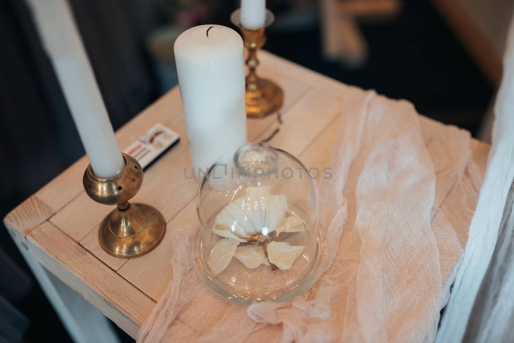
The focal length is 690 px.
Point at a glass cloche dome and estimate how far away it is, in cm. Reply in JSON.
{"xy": [259, 226], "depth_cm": 63.9}
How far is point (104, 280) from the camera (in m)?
0.641
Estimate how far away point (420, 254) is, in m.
0.633
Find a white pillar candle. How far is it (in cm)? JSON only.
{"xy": [212, 91], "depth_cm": 64.3}
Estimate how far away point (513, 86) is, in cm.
69.2
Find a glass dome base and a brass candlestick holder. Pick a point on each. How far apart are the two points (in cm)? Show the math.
Glass dome base: at (261, 294), depth ≈ 62.2 cm
Brass candlestick holder: at (255, 84), depth ≈ 80.0 cm
Offset across the image ≈ 21.2 cm
Depth offset = 80.0 - 62.2 = 17.8 cm
Straight-line distance = sqrt(offset across the image^2 + depth offset^2) = sqrt(21.2^2 + 17.8^2) = 27.7 cm
